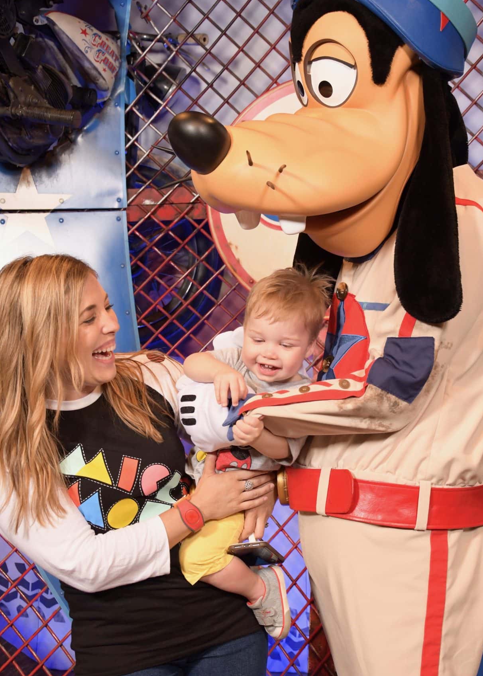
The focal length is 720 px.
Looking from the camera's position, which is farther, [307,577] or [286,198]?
[307,577]

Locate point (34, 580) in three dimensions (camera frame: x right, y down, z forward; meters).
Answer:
(-0.74, 0.87, 2.61)

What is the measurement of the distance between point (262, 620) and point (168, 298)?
123 cm

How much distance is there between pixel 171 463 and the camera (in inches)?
48.7

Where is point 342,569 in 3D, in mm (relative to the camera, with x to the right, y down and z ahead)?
(151, 347, 1083)

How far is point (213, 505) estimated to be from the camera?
1182 mm

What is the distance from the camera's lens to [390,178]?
3.25 feet

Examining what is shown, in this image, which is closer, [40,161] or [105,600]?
[105,600]

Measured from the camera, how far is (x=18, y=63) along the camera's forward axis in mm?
1618

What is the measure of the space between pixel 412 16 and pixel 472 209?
0.27 m

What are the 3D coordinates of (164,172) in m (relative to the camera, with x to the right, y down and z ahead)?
(-0.22, -0.46, 2.00)

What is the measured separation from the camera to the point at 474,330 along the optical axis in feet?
3.36

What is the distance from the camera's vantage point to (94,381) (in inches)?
47.7

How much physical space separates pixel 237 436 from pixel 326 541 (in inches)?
8.7

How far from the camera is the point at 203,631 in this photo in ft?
3.97

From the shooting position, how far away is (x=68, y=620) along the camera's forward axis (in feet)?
7.64

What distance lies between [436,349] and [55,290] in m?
0.60

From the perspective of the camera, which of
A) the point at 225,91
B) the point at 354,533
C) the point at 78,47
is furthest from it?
the point at 225,91

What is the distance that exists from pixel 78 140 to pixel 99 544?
1.15 meters

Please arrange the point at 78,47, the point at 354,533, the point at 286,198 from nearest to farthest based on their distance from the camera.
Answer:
the point at 286,198
the point at 354,533
the point at 78,47

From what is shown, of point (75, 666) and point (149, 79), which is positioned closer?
point (75, 666)

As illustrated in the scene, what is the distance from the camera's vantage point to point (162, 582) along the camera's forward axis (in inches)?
47.8

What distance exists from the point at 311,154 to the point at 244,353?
1.23 feet
